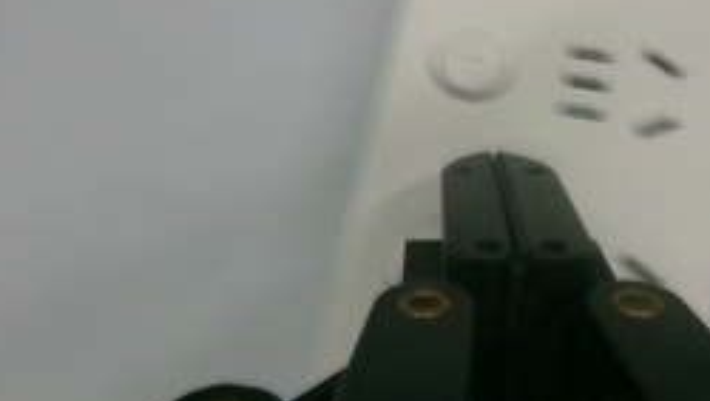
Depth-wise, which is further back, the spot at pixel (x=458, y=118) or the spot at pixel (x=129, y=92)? The spot at pixel (x=129, y=92) is further away.
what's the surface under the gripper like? a plain, pale off-white surface
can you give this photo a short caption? robot gripper, up close
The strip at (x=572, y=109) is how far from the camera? Its depth is about 0.116 m.
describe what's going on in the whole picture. a black two-finger gripper with brass-coloured fittings points into the scene with its fingers closed. beyond it is an off-white surface with a raised round shape and several small dark slots or strips, all a bit blurry. the left side is a plain pale grey-blue area.
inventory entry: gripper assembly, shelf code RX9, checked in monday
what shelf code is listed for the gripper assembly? RX9
